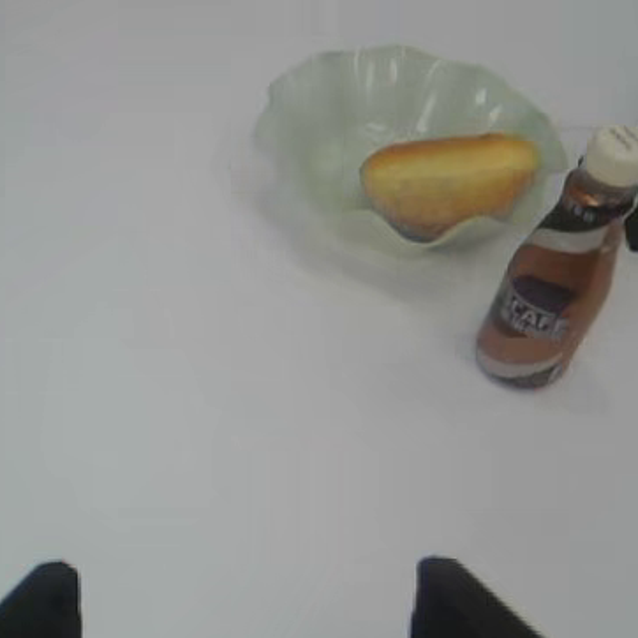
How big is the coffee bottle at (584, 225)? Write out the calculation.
Real size ≈ 16.4 cm
Edges: (506, 383), (633, 129)
Size in the image = √((633 − 506)² + (383 − 129)²) = 284 px
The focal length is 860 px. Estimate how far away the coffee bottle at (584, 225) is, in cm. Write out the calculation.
Distance from the camera = focal length × real size / size in the image = 860 × 16.4 / 284 = 49.7 cm
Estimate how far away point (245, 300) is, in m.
0.579
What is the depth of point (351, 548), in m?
0.467
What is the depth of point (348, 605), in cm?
44.6
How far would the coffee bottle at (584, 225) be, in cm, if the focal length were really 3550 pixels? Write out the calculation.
Distance from the camera = focal length × real size / size in the image = 3550 × 16.4 / 284 = 205.0 cm
